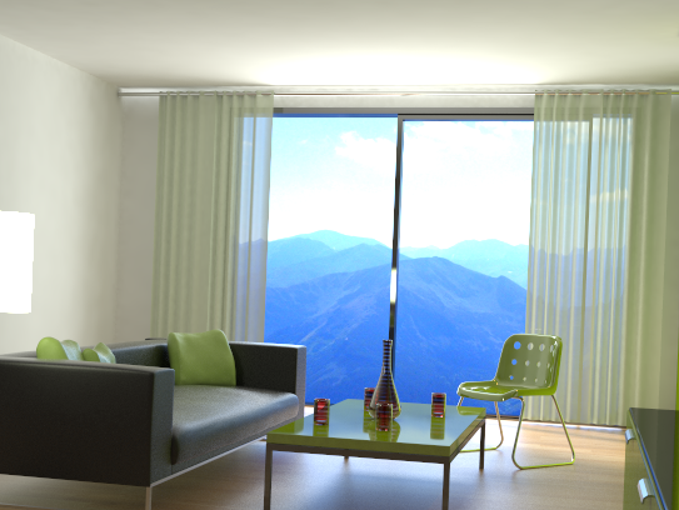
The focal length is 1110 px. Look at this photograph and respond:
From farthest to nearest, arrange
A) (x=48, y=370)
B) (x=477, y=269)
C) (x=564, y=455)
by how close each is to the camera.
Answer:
1. (x=477, y=269)
2. (x=564, y=455)
3. (x=48, y=370)

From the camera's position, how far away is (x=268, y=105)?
920 cm

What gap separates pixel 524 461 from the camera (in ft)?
21.7

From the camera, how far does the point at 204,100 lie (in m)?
9.31

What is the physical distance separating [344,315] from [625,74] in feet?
25.1

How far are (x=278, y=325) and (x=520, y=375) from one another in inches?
333

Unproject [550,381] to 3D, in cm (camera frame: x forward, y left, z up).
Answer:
(663, -126, -76)

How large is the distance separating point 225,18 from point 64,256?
8.77 ft

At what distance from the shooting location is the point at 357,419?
5.49 m

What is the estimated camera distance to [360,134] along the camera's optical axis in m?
15.3

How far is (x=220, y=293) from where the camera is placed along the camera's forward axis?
923 centimetres

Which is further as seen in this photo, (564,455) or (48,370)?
(564,455)

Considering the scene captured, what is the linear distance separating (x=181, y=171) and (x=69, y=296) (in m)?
1.47

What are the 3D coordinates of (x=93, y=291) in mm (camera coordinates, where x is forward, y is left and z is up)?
(9114, 2037, -305)

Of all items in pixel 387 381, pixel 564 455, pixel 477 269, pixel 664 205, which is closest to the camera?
pixel 387 381

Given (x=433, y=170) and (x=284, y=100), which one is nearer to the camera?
(x=284, y=100)

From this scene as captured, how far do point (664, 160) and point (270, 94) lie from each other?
317 cm

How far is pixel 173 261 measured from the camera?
932 cm

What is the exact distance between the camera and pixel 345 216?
15272mm

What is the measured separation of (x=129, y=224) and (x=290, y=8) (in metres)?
3.55

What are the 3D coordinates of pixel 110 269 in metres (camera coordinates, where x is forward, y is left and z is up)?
(9.44, 1.96, -0.12)

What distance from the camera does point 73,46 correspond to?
7914mm

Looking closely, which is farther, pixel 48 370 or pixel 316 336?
pixel 316 336
